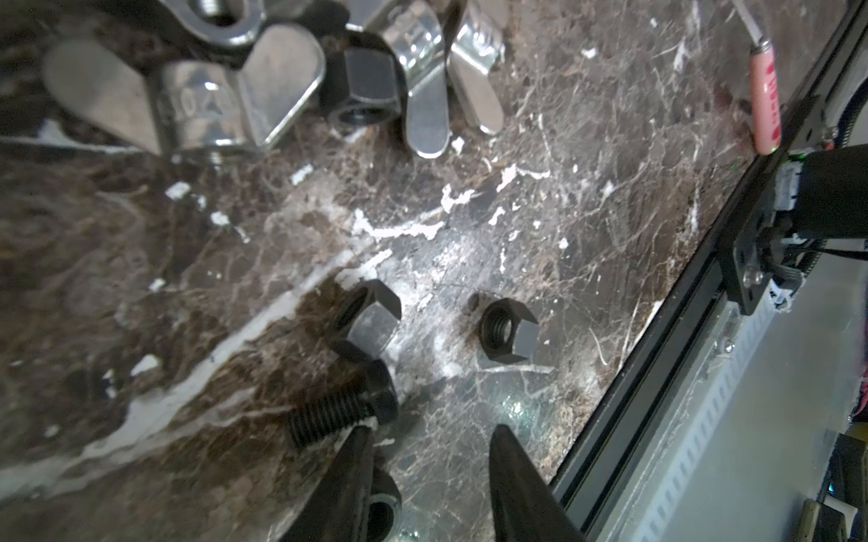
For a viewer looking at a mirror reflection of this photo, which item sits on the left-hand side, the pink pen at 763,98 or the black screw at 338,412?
the pink pen
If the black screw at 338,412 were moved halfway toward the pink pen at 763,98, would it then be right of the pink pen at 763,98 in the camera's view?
no
